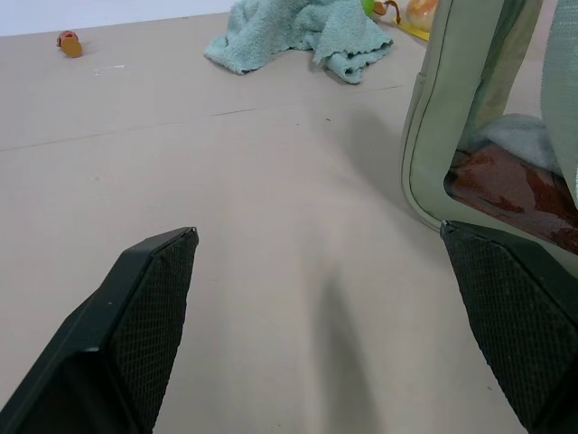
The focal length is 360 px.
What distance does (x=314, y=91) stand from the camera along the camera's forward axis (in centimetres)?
35.9

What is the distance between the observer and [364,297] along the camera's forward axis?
0.551 ft

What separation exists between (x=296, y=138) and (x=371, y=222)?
0.377ft

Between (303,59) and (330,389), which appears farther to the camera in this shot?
(303,59)

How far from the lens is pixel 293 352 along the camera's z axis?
0.147 meters

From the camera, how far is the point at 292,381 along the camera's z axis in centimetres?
13.8

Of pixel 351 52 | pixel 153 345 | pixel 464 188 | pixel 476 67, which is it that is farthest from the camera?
pixel 351 52

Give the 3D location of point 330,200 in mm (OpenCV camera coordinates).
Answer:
(27, -11, 226)

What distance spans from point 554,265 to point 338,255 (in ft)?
0.405

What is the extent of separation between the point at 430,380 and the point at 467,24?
0.147 meters

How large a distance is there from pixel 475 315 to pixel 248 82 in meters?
0.358

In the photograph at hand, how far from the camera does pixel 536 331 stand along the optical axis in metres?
0.063

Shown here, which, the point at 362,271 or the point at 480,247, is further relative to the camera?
the point at 362,271

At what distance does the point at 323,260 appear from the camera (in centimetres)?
18.6

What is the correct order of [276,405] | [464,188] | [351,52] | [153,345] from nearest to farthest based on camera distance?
[153,345], [276,405], [464,188], [351,52]

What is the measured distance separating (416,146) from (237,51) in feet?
0.892

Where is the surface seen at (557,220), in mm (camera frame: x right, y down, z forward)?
(132, 1, 172)

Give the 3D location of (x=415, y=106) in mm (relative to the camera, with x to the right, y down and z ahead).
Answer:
(66, -58, 184)

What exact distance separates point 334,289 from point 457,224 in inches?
3.41

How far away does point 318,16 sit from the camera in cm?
40.2

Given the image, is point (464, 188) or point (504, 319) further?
point (464, 188)

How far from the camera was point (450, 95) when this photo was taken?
0.563 feet

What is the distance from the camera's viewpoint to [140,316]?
0.066m
